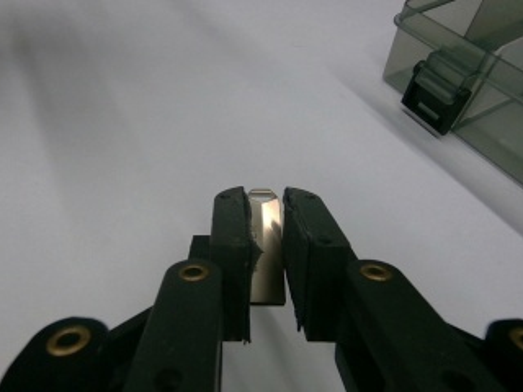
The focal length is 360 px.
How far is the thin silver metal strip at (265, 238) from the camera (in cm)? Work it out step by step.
True span ≈ 3.1 cm
Endpoints: (264, 189), (268, 304)
Span in the image = sqrt((268 - 264)^2 + (304 - 189)^2) = 115 px
Distance from the camera = focal length * true span / span in the image = 360 * 3.1 / 115 = 9.7 cm
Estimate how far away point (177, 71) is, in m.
0.207
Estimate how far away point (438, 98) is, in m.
0.154
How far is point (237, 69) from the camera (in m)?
0.205
